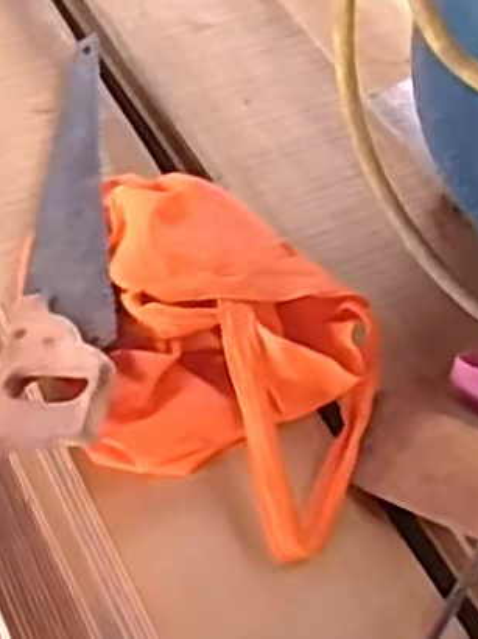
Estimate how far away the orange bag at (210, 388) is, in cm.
82.5
